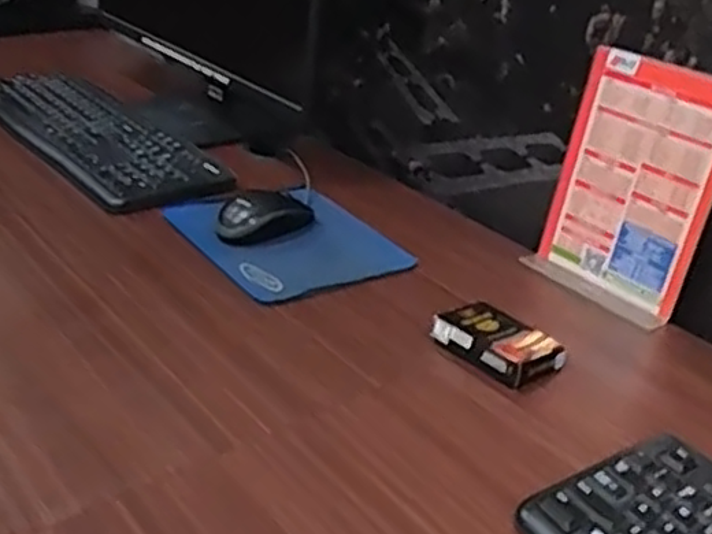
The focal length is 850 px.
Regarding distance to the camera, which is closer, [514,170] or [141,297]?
[141,297]

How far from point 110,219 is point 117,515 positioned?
43.0cm

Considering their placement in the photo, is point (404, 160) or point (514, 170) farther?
point (404, 160)

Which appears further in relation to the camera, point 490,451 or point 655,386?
point 655,386

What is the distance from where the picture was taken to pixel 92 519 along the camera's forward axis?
492mm

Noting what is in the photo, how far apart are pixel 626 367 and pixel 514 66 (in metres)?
0.341

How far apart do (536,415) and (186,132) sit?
66.5cm

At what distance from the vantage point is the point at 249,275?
2.500 feet

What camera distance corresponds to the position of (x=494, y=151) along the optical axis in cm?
92.2

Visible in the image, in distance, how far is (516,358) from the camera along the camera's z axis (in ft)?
2.122

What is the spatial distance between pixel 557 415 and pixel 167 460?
0.285 meters

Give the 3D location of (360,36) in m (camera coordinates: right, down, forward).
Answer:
(0.006, -0.283, 1.048)

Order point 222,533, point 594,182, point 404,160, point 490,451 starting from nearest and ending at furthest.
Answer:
point 222,533
point 490,451
point 594,182
point 404,160

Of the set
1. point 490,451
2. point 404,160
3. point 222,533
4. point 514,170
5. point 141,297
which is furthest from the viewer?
point 404,160

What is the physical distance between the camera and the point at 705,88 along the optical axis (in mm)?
721

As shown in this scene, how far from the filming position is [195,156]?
3.346ft

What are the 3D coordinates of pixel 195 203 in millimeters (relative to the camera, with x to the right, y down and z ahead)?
(-167, -66, 881)

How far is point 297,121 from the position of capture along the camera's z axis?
3.564ft

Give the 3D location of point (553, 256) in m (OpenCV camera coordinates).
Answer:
(0.195, -0.010, 0.844)

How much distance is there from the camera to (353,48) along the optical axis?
41.92 inches

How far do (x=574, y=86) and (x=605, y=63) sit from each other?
0.139 feet

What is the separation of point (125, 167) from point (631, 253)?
52.8 centimetres

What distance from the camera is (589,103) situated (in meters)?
0.801
